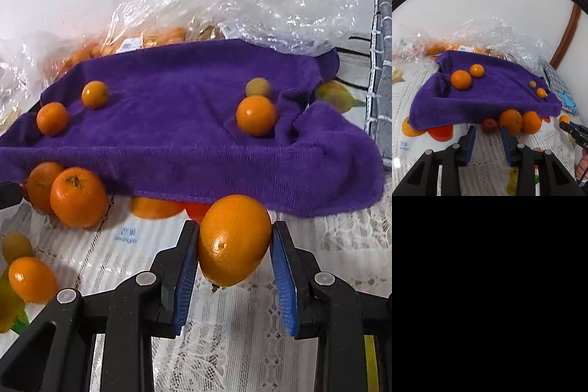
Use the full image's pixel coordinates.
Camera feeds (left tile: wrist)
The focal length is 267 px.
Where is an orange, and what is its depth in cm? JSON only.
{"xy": [234, 240], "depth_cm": 10.1}
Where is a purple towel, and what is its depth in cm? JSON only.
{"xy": [183, 130], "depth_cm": 23.0}
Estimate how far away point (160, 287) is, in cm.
7.3
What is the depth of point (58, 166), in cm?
17.8
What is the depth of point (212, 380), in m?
0.093
